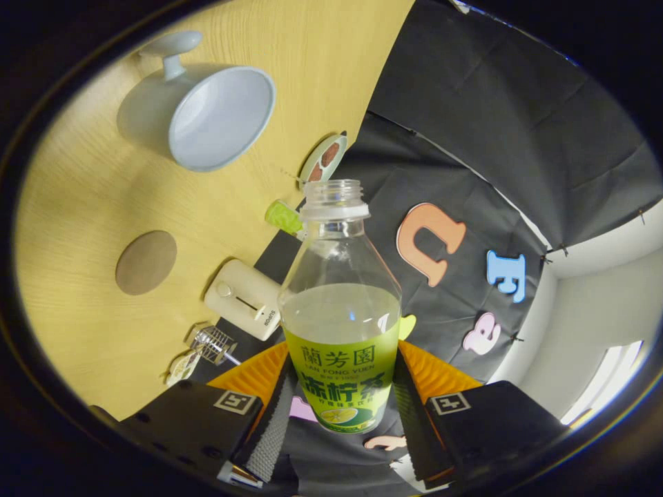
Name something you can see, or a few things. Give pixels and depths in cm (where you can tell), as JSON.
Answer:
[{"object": "tabletop", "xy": [85, 186]}, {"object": "uncapped bottle", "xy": [341, 304], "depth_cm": 9.5}]

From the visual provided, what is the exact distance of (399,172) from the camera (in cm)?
79.7

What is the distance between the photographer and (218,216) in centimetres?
34.3

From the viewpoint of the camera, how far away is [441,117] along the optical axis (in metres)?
0.662

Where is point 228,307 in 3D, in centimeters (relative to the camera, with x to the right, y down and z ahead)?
(-22.1, 14.1, 42.0)

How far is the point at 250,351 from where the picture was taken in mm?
656

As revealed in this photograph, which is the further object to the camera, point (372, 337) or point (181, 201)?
point (181, 201)

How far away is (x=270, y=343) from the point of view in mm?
669

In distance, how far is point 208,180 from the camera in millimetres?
258

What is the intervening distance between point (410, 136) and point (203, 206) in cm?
90.1

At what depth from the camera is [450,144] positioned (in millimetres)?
771

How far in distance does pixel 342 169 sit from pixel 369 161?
0.118m

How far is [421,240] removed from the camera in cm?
79.5

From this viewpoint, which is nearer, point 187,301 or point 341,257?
point 341,257

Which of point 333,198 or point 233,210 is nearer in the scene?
point 333,198

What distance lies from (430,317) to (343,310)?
0.830 metres

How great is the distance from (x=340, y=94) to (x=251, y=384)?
1.897 ft

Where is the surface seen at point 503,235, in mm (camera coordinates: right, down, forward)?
(869, -85, 878)
